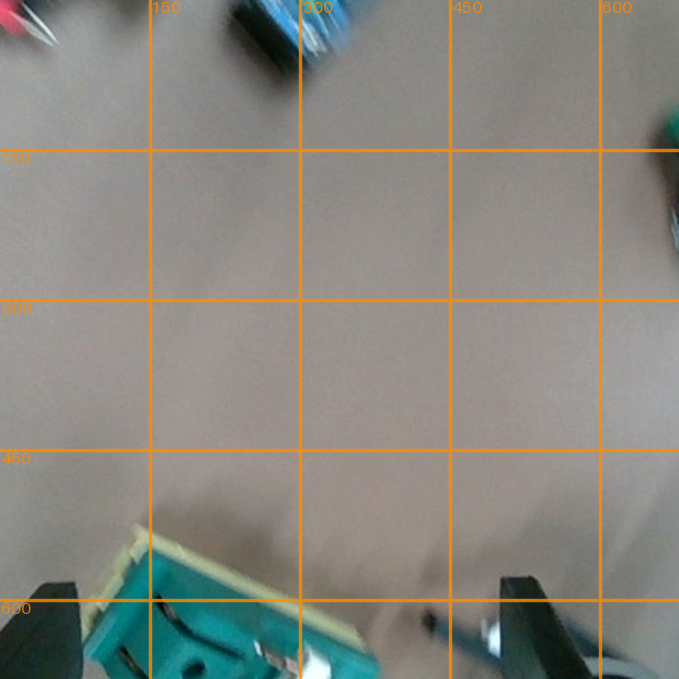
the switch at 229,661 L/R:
Left.
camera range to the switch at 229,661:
254 mm.
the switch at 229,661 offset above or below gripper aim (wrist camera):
Down: 68 mm.
